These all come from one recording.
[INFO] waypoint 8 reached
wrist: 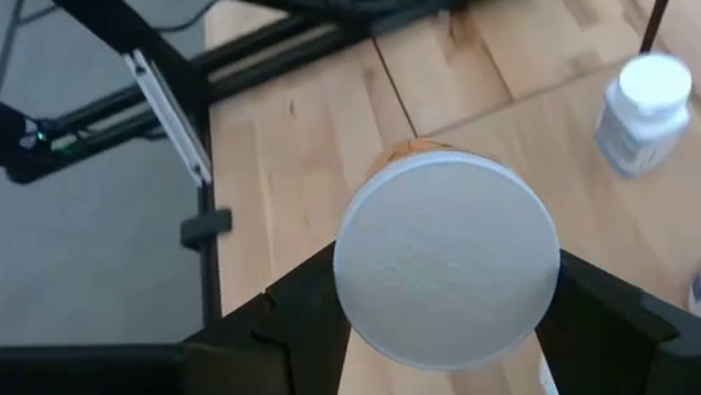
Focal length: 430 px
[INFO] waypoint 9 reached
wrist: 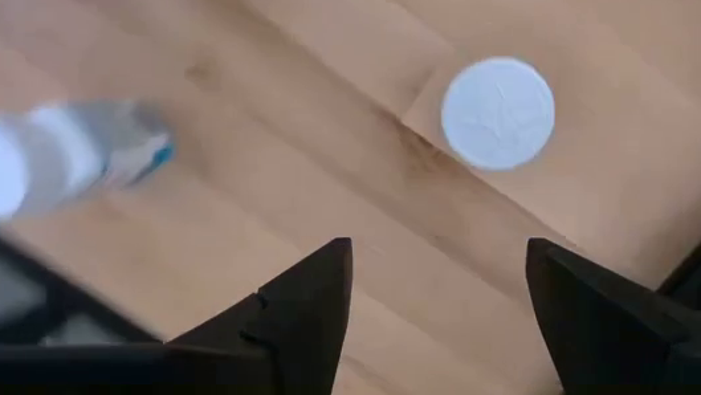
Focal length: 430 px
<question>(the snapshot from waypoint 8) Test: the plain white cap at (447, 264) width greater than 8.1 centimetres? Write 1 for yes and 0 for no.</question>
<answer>0</answer>
